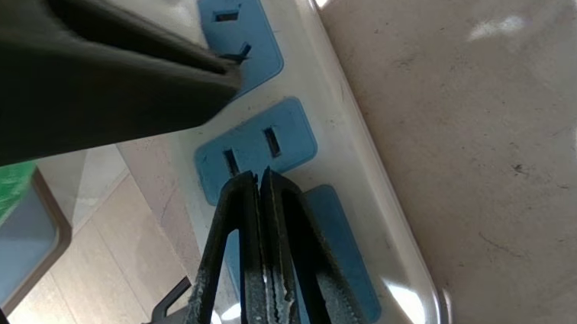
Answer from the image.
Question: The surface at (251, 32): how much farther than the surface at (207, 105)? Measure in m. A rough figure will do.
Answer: 0.03 metres.

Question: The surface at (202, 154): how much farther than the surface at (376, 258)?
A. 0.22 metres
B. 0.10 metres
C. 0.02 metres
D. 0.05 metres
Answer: C

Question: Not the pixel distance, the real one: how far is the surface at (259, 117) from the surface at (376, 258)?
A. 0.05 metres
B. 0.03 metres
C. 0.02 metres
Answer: A

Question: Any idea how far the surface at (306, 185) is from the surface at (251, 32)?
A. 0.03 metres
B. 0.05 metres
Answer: B

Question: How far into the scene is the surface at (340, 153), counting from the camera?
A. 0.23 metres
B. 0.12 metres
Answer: B

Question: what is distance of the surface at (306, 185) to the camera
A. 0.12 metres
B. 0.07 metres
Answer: A

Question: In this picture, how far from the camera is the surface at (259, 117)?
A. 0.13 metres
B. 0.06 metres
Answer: A

